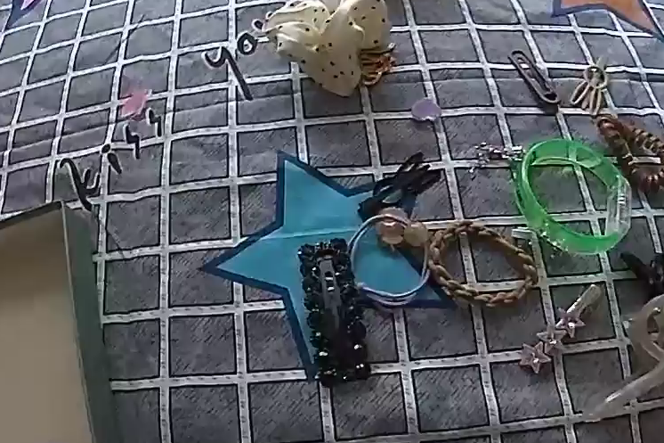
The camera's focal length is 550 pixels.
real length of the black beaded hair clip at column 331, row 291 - 3.1 inches
